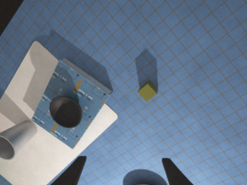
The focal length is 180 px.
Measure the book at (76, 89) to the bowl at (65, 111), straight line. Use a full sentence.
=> The real-world distance between the book at (76, 89) and the bowl at (65, 111) is approximately 7.3 centimeters.
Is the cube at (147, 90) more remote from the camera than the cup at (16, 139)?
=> No
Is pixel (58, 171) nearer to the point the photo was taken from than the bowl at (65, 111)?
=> No
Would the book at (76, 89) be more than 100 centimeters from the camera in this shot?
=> No
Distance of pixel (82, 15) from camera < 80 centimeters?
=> Yes
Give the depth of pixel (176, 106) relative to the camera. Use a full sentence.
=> The range from the camera to pixel (176, 106) is 43.3 centimeters.
